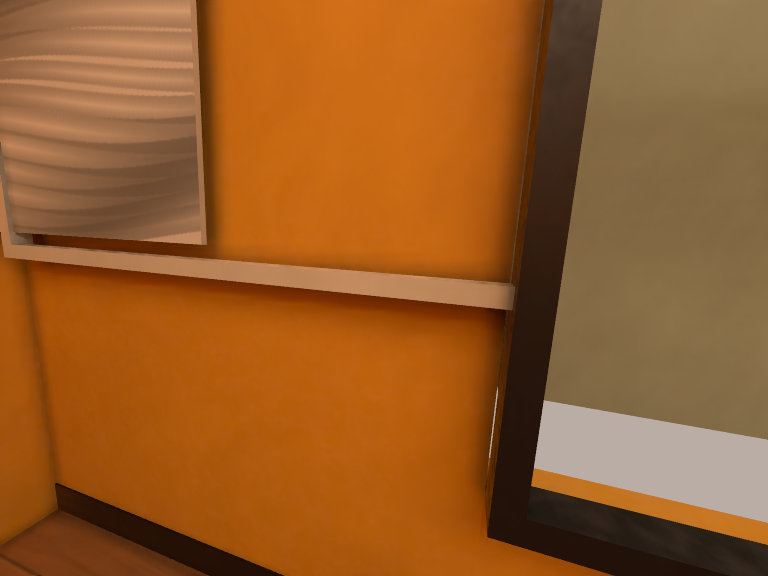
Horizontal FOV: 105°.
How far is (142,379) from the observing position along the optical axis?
0.752 m

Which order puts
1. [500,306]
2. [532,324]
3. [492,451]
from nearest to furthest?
1. [532,324]
2. [500,306]
3. [492,451]

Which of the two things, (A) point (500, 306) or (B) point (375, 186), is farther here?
(B) point (375, 186)

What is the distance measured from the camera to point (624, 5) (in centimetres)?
65.7

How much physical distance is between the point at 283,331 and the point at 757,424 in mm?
1116

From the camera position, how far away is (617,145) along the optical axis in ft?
2.280

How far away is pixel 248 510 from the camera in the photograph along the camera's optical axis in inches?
28.00

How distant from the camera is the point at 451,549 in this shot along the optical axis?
57.2 centimetres

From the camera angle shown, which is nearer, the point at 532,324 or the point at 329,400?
the point at 532,324

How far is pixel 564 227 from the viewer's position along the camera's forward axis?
0.370 metres

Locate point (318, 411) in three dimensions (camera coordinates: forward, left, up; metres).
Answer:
(0.615, 0.137, -0.258)

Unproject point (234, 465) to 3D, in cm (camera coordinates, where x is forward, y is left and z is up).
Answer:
(70.3, 35.7, -42.4)

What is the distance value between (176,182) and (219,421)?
536 mm

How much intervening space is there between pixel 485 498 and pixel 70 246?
1123 millimetres

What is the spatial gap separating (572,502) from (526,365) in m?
0.264

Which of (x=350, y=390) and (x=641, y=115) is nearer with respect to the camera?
(x=350, y=390)

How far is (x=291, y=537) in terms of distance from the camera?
0.684 metres

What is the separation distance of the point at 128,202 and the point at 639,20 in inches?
46.26

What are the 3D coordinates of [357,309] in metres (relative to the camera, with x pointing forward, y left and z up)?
(0.558, 0.050, -0.041)

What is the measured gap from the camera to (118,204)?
0.621 m

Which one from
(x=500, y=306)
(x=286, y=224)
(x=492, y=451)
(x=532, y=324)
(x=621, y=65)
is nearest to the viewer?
(x=532, y=324)

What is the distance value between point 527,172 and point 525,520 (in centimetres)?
50.5

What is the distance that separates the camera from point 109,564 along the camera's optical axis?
791 millimetres
